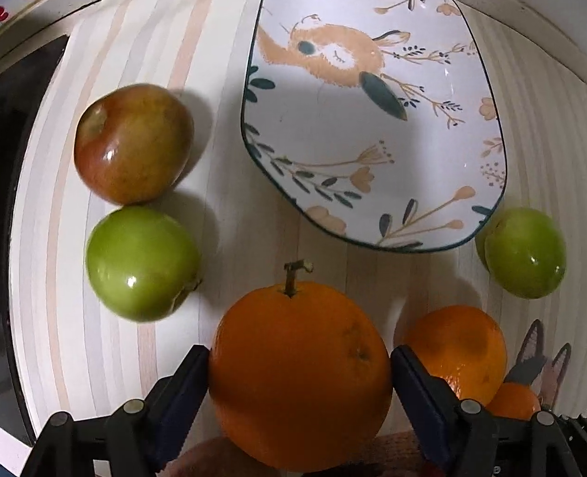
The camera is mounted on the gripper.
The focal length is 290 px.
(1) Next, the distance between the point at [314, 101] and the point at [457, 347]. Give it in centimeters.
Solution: I'd say 15.3 cm.
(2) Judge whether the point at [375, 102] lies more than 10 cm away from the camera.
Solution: yes
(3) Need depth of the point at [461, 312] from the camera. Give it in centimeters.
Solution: Looks like 12.3 cm.
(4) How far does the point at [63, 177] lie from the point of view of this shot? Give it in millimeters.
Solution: Depth: 153 mm.
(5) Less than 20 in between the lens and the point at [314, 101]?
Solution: yes
